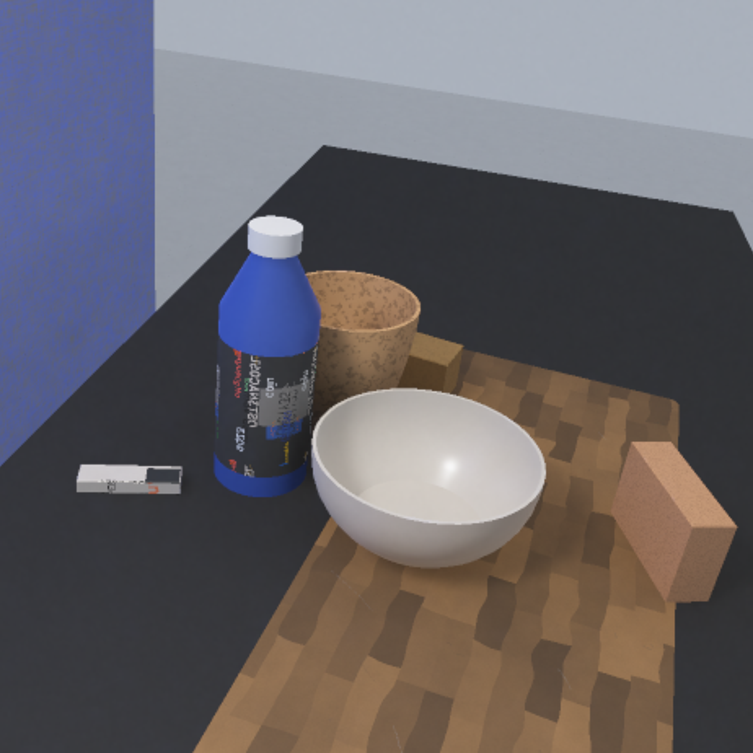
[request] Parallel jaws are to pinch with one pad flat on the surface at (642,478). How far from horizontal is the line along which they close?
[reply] 0°
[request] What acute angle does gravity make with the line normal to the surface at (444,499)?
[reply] 0°
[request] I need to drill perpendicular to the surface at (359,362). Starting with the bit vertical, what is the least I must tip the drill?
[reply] 84°
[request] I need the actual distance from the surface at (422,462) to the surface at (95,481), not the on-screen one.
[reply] 202 millimeters
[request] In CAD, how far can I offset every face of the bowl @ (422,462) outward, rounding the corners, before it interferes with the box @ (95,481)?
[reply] 84 millimeters
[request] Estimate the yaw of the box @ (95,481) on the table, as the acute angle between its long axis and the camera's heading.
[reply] 79°
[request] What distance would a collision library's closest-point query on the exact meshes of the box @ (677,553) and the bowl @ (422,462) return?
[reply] 64 millimeters
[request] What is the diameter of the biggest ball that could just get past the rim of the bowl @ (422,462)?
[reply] 129 millimeters
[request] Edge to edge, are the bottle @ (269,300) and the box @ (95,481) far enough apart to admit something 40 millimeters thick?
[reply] no
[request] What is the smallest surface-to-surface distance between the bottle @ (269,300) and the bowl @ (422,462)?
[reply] 12 millimeters
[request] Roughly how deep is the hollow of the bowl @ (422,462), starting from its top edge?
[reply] 51 millimeters
